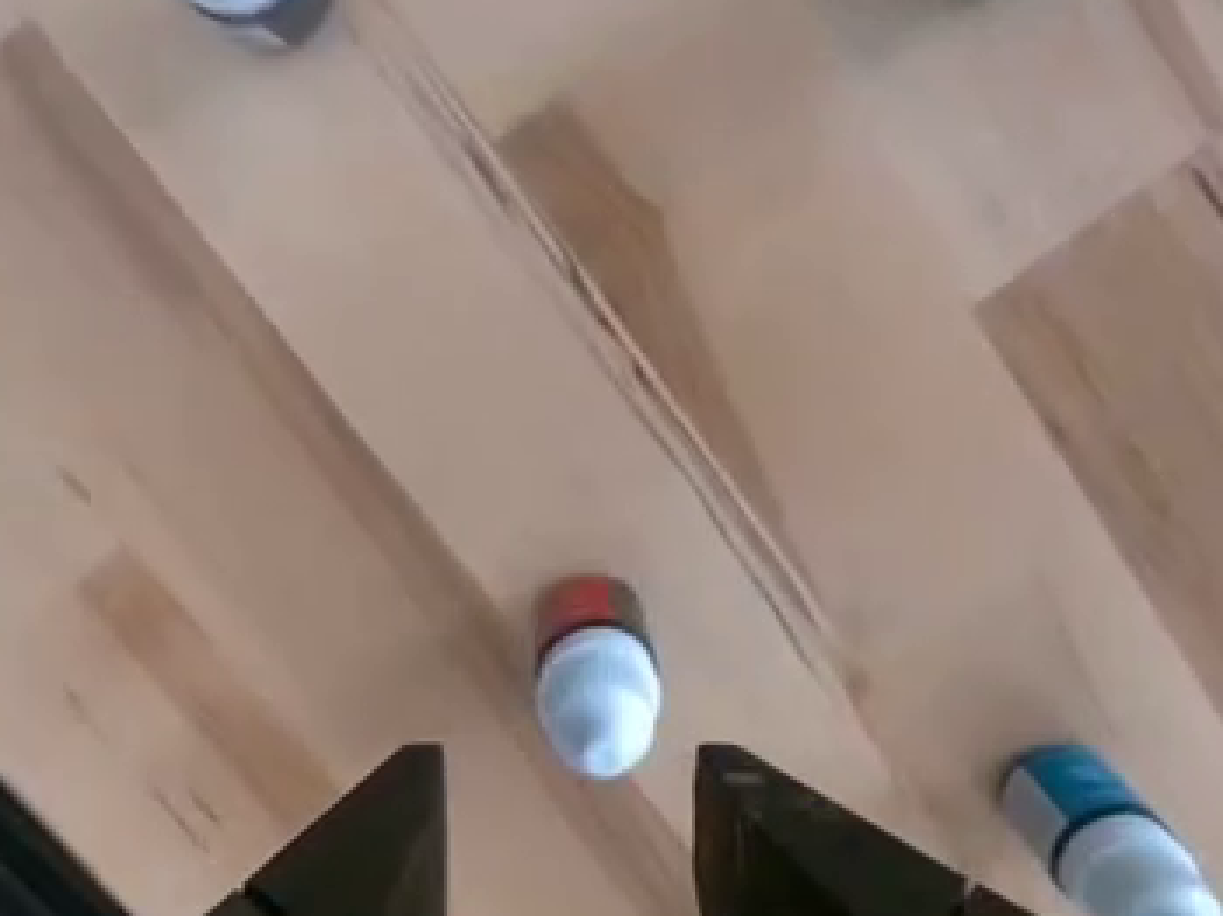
<question>Would the white cap seen at [599, 673] turn out narrow enough for fingers spreading to 3 cm? (Y/N)</question>
<answer>Y</answer>
<question>To reach the white-capped bottle seen at [1119, 858] in this image, which way should the white cap seen at [599, 673] go vertically?</question>
<answer>down</answer>
<question>Seen from the wrist camera, is moving the white cap seen at [599, 673] toward the white-capped bottle seen at [1119, 858] a move to the right or to the left?</question>
<answer>right</answer>
